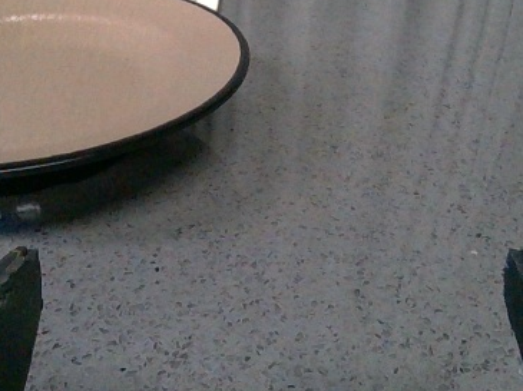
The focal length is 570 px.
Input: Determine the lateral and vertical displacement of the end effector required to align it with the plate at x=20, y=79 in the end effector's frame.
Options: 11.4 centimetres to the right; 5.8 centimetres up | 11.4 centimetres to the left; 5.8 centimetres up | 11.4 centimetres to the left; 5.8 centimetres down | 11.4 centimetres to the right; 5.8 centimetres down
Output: 11.4 centimetres to the left; 5.8 centimetres down
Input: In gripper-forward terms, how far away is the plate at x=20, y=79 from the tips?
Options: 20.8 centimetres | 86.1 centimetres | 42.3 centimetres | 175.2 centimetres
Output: 20.8 centimetres
